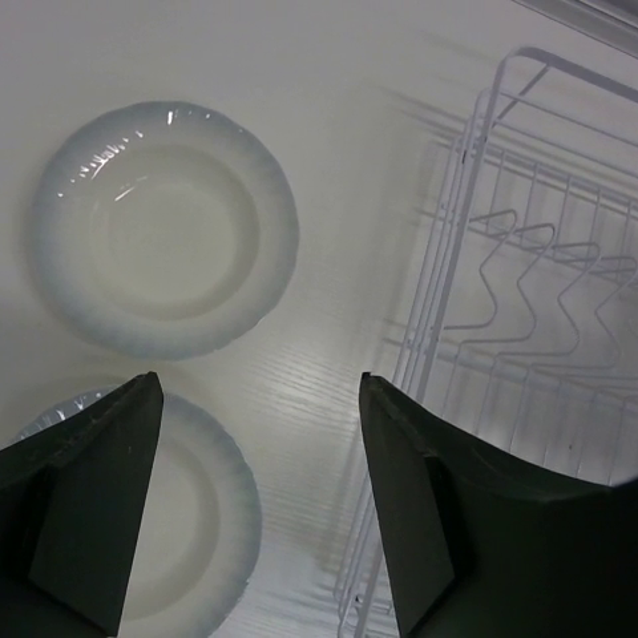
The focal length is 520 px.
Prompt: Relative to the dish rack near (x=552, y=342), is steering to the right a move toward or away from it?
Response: toward

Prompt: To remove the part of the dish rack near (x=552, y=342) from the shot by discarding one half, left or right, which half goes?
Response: right

